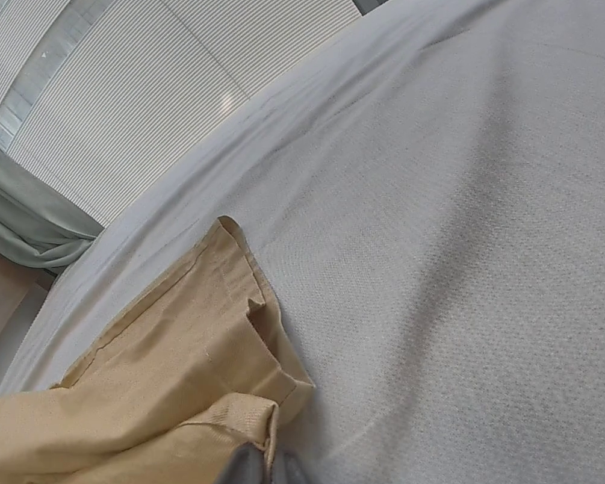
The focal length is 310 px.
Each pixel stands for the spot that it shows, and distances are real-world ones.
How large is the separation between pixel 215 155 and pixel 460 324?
0.551m

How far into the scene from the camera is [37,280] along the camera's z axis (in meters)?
0.994

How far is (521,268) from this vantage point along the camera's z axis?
0.340ft

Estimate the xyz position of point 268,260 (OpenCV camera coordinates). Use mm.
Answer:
(-23, 12, 206)

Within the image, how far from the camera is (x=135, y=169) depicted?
1086 mm

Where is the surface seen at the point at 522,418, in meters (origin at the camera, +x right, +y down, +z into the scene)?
(0.065, 0.048, 0.071)

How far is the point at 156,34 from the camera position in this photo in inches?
34.56

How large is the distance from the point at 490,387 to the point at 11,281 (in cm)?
142.9

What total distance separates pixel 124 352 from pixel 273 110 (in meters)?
0.477

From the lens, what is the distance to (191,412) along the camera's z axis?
0.092 m

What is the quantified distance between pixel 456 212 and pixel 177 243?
30.3 cm

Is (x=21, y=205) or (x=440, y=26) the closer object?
(x=440, y=26)

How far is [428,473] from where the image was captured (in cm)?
7.5

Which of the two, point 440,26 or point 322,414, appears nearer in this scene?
point 322,414

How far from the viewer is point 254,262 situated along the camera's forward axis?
8.46 inches

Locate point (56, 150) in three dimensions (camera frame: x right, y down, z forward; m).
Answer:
(-0.922, -0.378, 0.963)

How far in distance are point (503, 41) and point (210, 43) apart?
98.2 cm

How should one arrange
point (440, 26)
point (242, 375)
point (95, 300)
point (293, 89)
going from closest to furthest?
1. point (242, 375)
2. point (440, 26)
3. point (95, 300)
4. point (293, 89)

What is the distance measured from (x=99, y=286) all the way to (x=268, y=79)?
0.897 meters

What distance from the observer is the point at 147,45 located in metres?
0.887

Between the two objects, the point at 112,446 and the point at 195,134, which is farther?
the point at 195,134

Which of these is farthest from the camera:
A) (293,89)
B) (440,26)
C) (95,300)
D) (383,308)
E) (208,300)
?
(293,89)

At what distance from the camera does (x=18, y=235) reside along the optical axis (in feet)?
2.989
